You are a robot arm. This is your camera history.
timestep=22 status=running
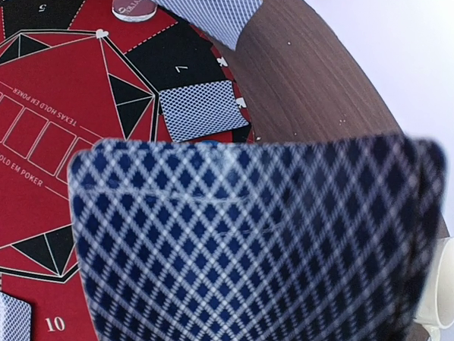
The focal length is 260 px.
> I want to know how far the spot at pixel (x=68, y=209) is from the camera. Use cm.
20.3
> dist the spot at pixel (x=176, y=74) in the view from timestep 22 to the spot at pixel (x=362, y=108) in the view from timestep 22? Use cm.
29.8
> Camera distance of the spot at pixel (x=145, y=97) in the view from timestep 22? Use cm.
25.4
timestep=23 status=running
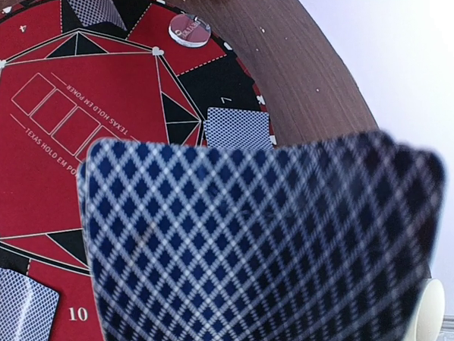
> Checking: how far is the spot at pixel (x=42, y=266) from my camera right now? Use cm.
19.1
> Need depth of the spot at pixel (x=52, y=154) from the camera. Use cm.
22.2
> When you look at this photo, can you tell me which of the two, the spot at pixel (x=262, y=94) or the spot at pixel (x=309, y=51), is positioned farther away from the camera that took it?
spot at pixel (x=309, y=51)
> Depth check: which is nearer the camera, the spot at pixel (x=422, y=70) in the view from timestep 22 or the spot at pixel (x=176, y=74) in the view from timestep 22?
spot at pixel (x=176, y=74) in the view from timestep 22
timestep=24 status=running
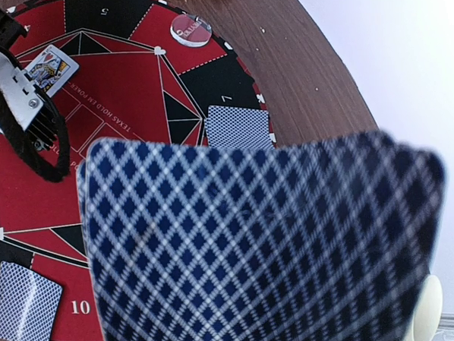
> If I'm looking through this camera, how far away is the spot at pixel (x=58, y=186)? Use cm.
22.1
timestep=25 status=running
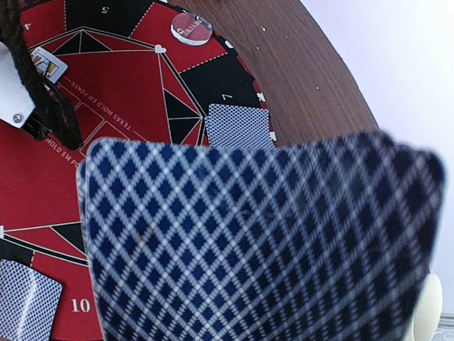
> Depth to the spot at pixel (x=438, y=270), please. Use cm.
42.7
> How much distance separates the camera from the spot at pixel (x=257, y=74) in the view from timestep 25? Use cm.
36.2
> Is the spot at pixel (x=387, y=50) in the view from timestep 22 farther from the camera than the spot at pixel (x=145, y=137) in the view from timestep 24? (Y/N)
Y
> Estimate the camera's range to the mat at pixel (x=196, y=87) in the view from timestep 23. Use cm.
30.9
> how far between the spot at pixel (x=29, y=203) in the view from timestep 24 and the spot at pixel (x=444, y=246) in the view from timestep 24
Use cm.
71.5
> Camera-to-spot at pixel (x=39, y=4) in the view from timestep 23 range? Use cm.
24.5
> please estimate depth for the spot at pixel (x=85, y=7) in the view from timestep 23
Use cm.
27.2
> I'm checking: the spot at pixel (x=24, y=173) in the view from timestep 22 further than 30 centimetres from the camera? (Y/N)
N
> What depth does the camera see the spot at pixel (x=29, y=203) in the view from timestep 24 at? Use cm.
20.5
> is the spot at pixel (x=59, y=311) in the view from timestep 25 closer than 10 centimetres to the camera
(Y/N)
N
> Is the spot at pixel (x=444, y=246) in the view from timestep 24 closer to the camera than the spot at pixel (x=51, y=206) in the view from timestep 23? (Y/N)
N
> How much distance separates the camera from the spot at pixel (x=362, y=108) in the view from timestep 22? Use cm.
37.5
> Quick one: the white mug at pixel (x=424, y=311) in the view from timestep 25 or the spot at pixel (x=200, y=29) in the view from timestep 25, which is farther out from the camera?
spot at pixel (x=200, y=29) in the view from timestep 25
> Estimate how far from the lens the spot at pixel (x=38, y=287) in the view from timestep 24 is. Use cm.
18.5
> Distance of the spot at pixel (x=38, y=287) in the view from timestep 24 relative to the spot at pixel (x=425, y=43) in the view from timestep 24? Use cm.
64.8
